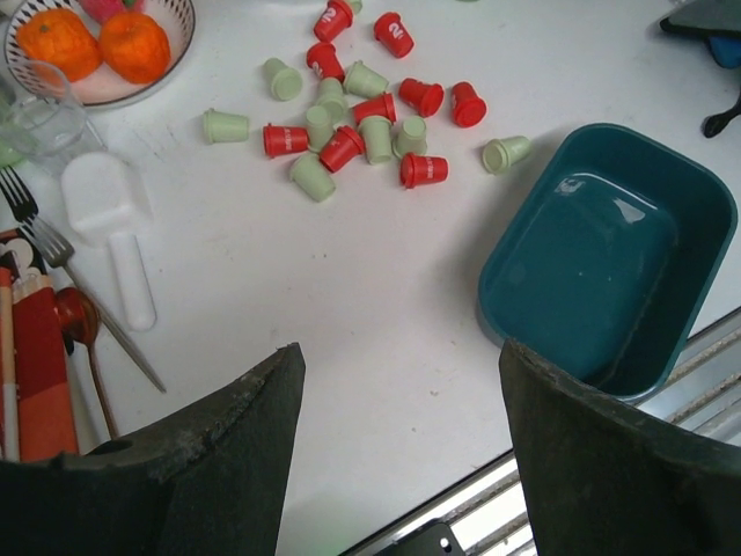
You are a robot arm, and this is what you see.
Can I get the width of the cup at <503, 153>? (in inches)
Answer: 1.2 inches
